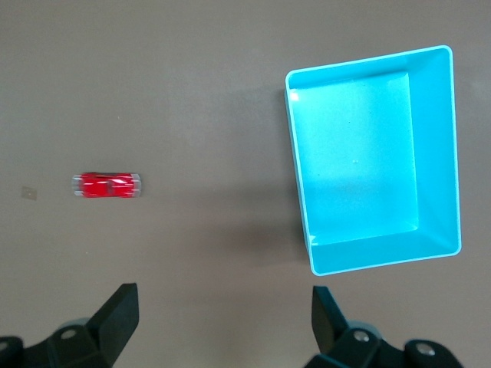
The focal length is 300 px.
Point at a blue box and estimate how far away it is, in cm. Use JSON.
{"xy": [374, 136], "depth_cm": 53.7}
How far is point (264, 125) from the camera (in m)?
0.537
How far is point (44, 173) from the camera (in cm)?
55.5
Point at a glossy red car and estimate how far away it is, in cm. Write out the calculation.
Pixel: (87, 184)
Edge pixels: (72, 185), (140, 185)
Apparent size = 140 − 72 = 68 px
Physical size ≈ 13.3 cm
Distance from the camera = focal length × physical size ÷ apparent size = 300 × 13.3 ÷ 68 = 58.7 cm
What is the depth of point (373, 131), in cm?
53.6
